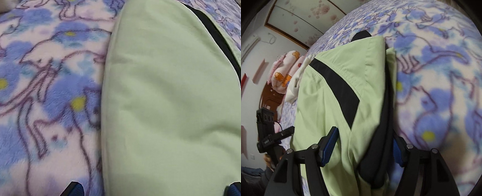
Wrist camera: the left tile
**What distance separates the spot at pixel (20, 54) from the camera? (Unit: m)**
0.147

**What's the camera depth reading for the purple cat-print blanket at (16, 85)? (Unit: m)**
0.131

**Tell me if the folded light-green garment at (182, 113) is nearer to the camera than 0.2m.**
yes

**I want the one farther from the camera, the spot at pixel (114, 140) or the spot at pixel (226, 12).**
spot at pixel (226, 12)

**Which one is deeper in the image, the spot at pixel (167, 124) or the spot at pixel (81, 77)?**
spot at pixel (81, 77)

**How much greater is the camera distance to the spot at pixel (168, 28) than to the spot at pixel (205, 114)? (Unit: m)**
0.031

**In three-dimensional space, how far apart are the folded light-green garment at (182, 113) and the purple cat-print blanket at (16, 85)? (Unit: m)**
0.137

